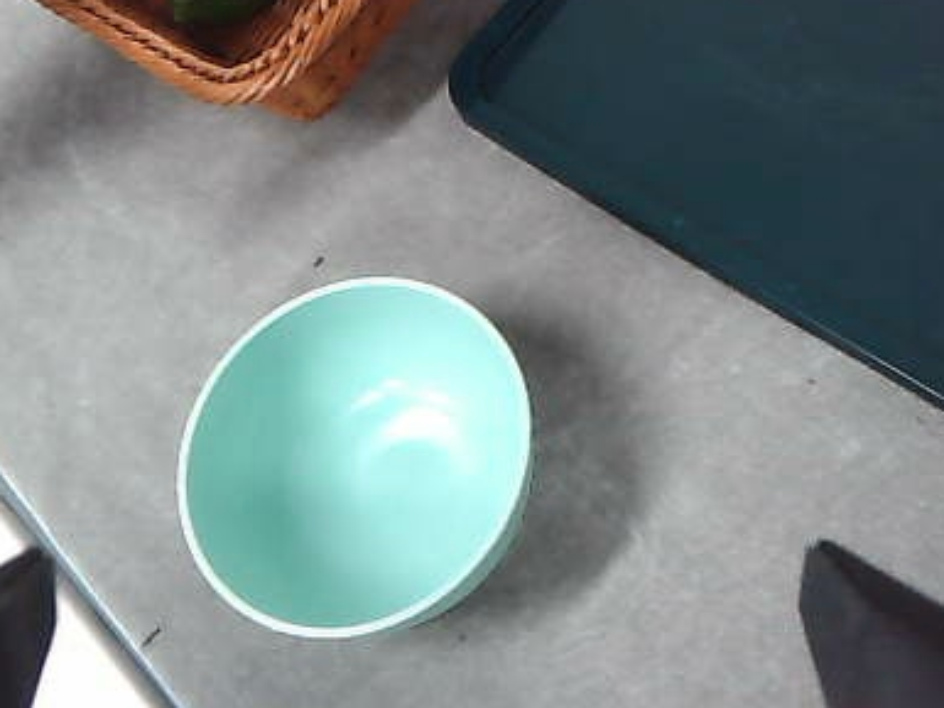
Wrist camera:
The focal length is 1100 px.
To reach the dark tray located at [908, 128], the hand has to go right.
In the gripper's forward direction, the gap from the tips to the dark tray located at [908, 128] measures 28.3 centimetres.
